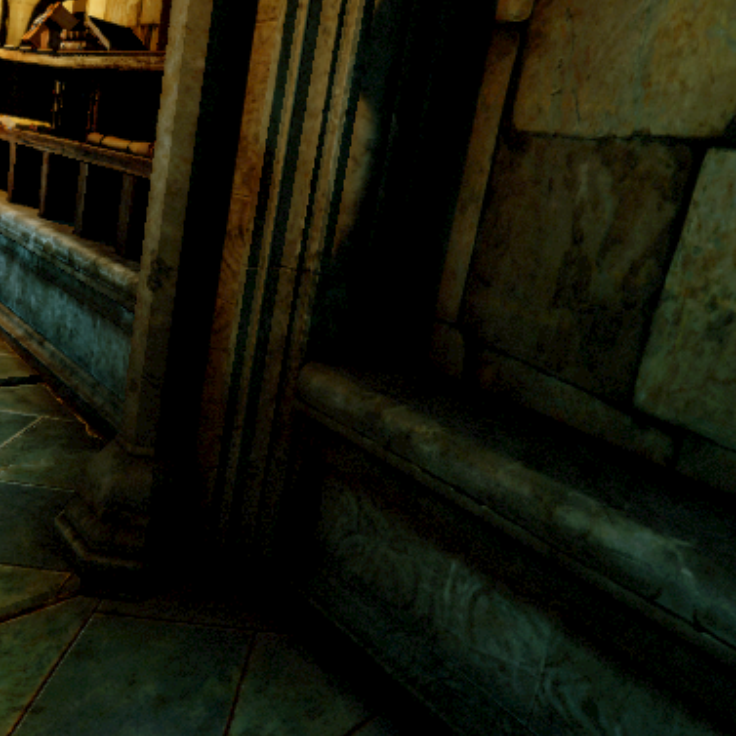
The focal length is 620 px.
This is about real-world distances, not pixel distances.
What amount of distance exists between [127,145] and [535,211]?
87.4 inches

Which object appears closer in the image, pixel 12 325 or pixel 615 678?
pixel 615 678

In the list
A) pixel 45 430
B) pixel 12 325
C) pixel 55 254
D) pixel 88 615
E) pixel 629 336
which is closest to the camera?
pixel 629 336

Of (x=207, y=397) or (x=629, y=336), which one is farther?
(x=207, y=397)

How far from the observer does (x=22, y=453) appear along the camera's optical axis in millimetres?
2924

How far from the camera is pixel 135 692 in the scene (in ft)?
6.12

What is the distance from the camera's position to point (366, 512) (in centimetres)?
215

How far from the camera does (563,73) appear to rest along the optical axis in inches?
72.0

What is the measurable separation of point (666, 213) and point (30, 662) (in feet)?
7.13

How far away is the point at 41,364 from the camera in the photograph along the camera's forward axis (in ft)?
12.6

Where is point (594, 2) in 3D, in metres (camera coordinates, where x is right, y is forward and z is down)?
(0.69, 1.73, -1.11)

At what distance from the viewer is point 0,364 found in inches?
147

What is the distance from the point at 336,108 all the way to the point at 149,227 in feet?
2.40

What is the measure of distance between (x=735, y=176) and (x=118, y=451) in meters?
2.11

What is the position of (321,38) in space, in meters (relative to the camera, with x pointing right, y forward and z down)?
(-0.14, 1.81, -1.02)

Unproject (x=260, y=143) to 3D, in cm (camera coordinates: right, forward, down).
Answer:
(-33, 187, -70)

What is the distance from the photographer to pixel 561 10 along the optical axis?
181 centimetres

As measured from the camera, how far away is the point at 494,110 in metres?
2.01

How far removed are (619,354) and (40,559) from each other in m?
2.01

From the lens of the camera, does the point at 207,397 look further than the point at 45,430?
No

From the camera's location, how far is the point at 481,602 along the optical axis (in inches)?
73.2

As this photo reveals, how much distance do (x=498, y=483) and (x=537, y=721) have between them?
2.23ft

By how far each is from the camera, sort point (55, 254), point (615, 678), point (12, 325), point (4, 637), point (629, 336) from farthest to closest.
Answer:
1. point (12, 325)
2. point (55, 254)
3. point (4, 637)
4. point (629, 336)
5. point (615, 678)
